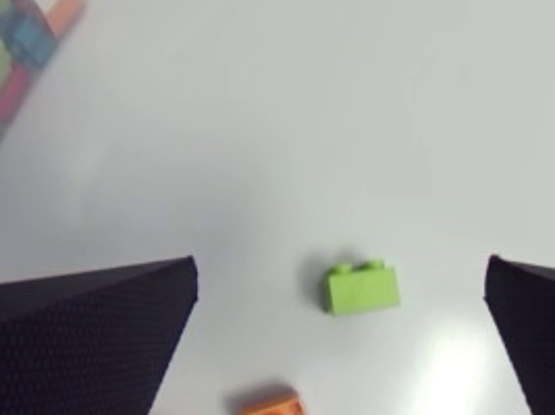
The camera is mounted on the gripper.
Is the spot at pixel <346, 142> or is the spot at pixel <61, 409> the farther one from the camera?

The spot at pixel <346, 142>, I'd say.

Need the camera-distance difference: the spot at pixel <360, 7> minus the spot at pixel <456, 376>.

39 mm behind.

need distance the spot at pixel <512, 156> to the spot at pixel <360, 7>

That's roughly 132 mm.

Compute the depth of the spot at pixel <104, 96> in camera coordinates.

It's 261 mm away.

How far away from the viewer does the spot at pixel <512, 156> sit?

About 255 mm from the camera.

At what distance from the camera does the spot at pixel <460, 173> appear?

Roughly 253 mm.

